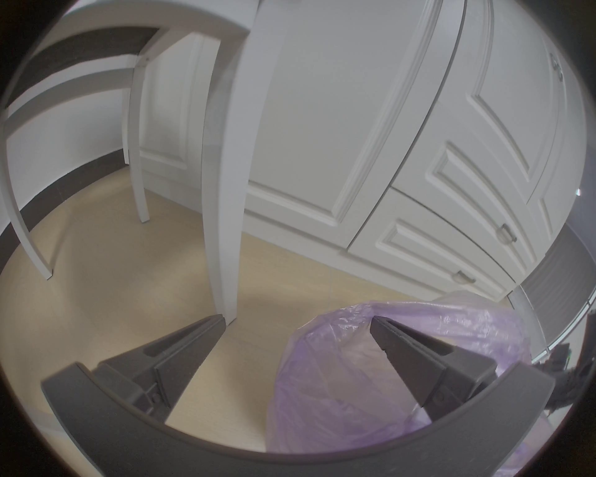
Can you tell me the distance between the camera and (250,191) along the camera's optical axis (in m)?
0.349

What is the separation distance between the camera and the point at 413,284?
0.413 metres

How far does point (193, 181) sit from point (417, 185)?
51.7cm

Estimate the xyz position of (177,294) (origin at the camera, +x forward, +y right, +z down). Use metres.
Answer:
(0.256, -0.232, 0.107)

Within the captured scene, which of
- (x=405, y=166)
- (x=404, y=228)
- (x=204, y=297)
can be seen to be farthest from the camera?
(x=404, y=228)

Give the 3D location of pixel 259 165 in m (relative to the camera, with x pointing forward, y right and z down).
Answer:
(0.309, -0.078, -0.151)

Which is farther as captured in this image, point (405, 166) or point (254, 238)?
point (254, 238)

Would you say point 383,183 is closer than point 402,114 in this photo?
No

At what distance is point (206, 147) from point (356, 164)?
0.259 m

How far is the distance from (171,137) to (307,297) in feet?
1.694

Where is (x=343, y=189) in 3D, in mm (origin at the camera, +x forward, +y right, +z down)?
(302, 90, -97)

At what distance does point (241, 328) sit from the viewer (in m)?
0.259

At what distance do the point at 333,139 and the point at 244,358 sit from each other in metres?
0.402

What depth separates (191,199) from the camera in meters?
0.409

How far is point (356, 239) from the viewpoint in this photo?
14.24 inches

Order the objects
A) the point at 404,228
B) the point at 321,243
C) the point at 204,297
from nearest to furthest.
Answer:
the point at 204,297, the point at 404,228, the point at 321,243

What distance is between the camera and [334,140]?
251mm

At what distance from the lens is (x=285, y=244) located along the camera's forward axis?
0.430m

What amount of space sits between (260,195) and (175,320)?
0.303 metres

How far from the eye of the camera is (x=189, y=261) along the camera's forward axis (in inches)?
12.48

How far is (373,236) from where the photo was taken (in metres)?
0.347

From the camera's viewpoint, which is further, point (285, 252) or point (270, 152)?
point (285, 252)

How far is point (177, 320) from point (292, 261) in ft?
0.957
